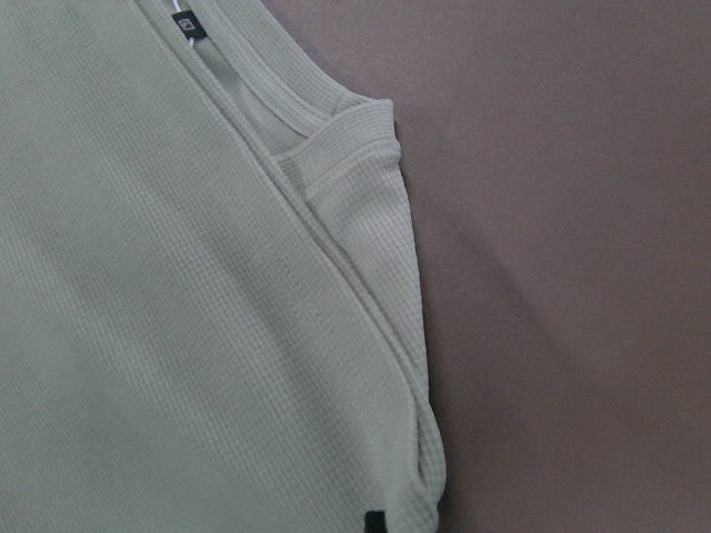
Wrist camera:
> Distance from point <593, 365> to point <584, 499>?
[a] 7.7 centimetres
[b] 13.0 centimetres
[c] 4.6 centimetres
c
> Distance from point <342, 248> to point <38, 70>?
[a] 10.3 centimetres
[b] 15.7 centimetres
b
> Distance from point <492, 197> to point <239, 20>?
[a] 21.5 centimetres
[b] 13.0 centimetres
b
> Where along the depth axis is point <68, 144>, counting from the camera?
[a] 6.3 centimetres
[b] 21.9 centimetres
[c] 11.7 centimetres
b
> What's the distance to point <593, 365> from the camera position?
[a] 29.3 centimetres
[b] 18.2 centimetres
b
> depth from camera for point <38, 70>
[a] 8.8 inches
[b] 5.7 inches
a
